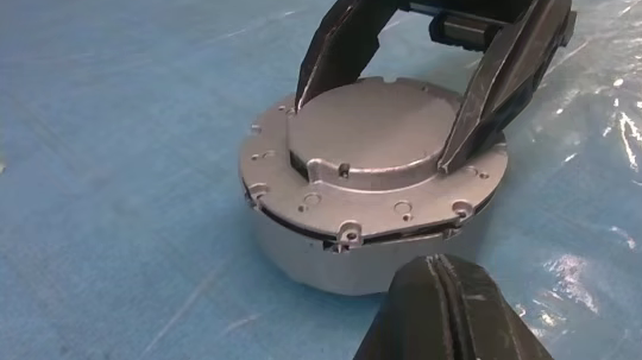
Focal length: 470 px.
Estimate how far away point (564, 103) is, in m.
0.267
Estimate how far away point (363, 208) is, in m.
0.144
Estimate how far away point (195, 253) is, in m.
0.204
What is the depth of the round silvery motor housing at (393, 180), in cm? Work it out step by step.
Real span: about 8.6 cm
Endpoints: (253, 213), (505, 154)
Apparent span = sqrt((505 - 253)^2 + (213 - 154)^2) = 259 px
Depth = focal length * real span / apparent span = 470 * 8.6 / 259 = 15.6 cm
